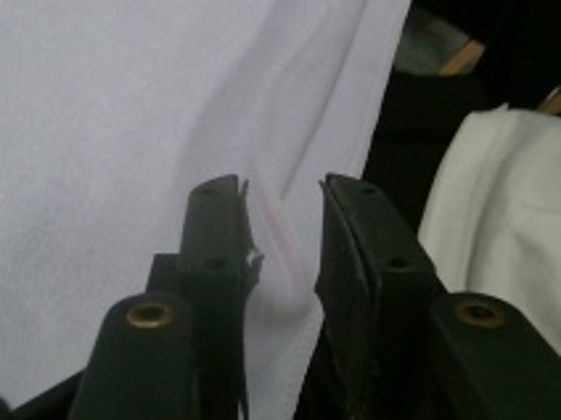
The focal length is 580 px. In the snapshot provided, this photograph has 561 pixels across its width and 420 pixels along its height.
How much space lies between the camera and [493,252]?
9.84 inches

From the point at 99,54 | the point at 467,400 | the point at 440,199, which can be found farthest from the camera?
the point at 440,199

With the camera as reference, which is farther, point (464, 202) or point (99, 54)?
point (464, 202)

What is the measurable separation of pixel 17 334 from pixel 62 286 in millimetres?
17

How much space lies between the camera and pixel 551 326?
0.234 metres

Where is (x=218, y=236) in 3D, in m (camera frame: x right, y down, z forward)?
(-0.010, 0.004, 0.087)

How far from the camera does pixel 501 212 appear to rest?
263 mm

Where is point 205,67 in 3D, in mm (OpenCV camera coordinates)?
(-27, -50, 198)

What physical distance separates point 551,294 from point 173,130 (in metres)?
0.162

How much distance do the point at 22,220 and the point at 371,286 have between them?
0.370 feet

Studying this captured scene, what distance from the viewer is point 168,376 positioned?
0.061 meters

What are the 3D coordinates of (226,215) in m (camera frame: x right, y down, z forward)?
(-0.009, 0.001, 0.094)

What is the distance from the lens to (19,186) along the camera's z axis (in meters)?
0.158

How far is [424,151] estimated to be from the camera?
1.044ft

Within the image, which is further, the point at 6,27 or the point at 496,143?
the point at 496,143

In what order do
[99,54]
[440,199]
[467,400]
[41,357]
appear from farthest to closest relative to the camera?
[440,199]
[99,54]
[41,357]
[467,400]

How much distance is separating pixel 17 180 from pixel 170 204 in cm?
4.5

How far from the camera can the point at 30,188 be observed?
159mm

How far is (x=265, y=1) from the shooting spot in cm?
22.6

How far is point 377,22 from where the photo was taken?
0.851 feet

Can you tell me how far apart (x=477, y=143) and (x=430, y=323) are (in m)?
0.262

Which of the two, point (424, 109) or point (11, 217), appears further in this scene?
point (424, 109)

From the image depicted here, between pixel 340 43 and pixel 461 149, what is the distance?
0.384ft
